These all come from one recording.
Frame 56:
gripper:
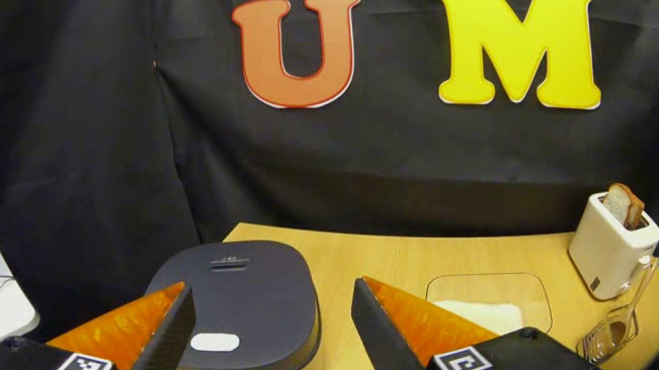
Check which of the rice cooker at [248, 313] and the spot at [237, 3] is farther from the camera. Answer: the spot at [237, 3]
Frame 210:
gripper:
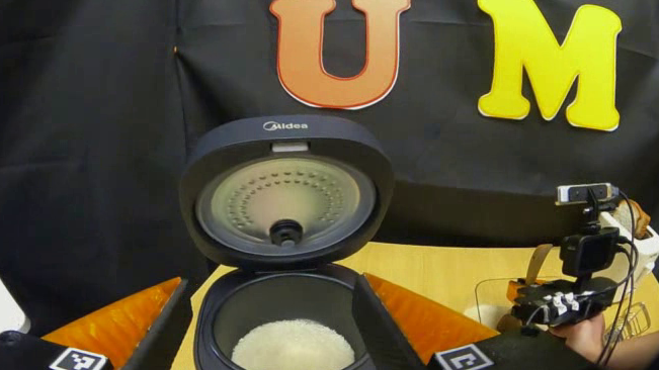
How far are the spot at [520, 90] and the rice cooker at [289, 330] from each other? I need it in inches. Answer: 23.6 inches
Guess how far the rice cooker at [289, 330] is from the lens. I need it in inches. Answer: 15.7 inches
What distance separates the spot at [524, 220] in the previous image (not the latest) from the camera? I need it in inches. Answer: 24.7 inches
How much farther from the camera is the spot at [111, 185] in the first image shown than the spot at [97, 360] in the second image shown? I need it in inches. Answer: 26.6 inches
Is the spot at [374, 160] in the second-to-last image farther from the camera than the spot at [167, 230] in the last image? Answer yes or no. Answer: no
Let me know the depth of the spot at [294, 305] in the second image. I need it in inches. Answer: 16.3 inches
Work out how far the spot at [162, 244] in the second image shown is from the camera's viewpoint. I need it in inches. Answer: 32.0 inches
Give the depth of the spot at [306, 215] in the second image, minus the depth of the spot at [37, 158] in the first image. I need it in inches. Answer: -7.9 inches
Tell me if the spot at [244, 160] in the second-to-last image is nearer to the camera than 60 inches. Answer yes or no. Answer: yes
